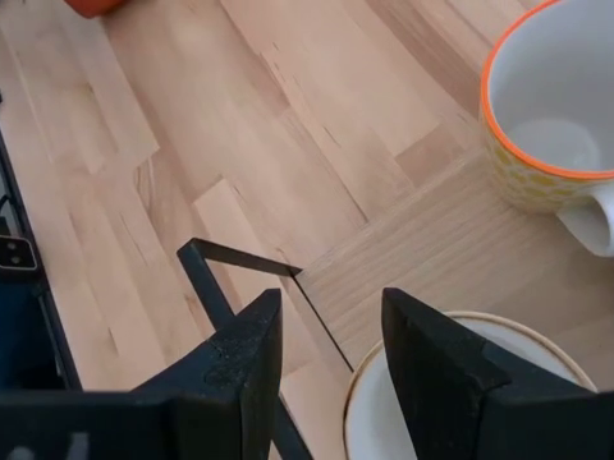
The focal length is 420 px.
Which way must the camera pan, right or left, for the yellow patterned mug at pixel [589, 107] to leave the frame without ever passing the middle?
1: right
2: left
2
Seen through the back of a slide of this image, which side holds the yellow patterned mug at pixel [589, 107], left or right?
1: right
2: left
2
